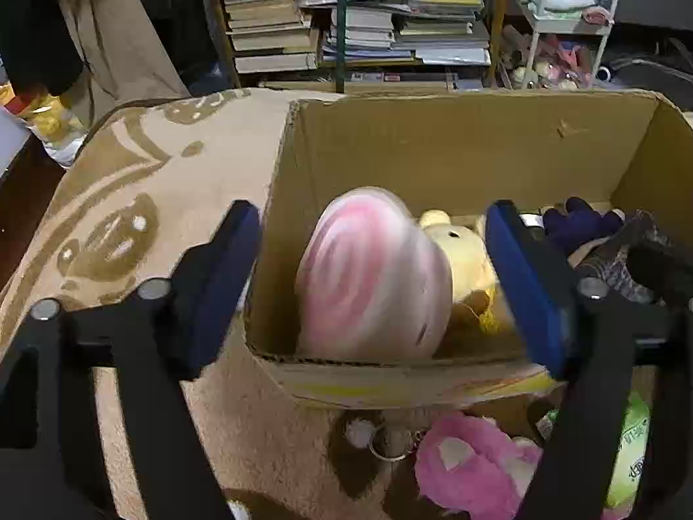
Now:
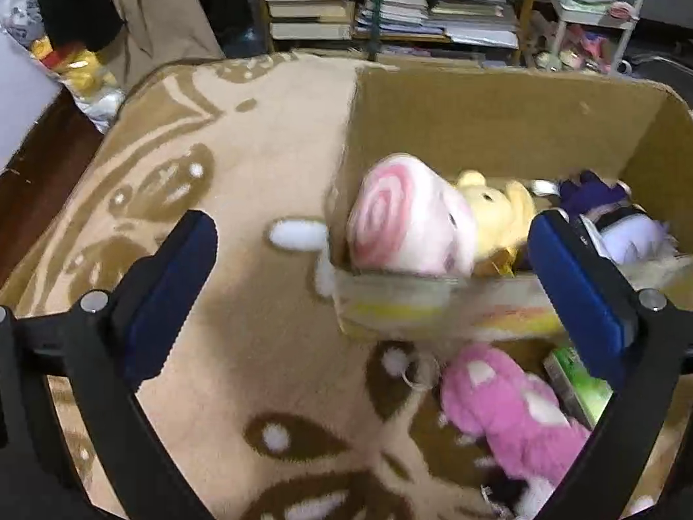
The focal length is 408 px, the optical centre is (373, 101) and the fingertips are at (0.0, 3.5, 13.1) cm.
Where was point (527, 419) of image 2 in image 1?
[512, 498]
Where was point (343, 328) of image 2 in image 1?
[296, 400]
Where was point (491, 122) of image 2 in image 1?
[454, 151]
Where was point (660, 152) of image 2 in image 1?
[655, 168]
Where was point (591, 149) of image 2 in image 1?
[576, 172]
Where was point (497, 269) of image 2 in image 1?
[476, 315]
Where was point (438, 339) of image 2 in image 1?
[409, 408]
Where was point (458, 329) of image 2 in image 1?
[432, 397]
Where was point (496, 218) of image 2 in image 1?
[467, 257]
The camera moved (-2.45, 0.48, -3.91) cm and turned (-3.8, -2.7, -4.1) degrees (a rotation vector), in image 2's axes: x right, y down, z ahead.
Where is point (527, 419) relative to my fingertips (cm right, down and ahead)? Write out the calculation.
In image 1: (512, 498)
Lens distortion: too large to triangulate
Depth ≈ 14.6 cm
Right of the camera ≈ 7.7 cm
Down from the camera ≈ 15.8 cm
Offset = (right, down, depth) - fingertips = (7.7, 15.8, 14.6) - (0.0, 3.5, 13.1) = (7.7, 12.3, 1.5) cm
Would the fingertips close on that exact spot? no
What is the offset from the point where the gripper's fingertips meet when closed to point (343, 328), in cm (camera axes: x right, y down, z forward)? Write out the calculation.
In image 1: (296, 400)
Lens distortion: too large to triangulate
Depth ≈ 21.5 cm
Right of the camera ≈ -1.8 cm
Down from the camera ≈ 13.4 cm
Offset = (right, down, depth) - fingertips = (-1.8, 13.4, 21.5) - (0.0, 3.5, 13.1) = (-1.8, 9.9, 8.4) cm
Would the fingertips close on that exact spot? no
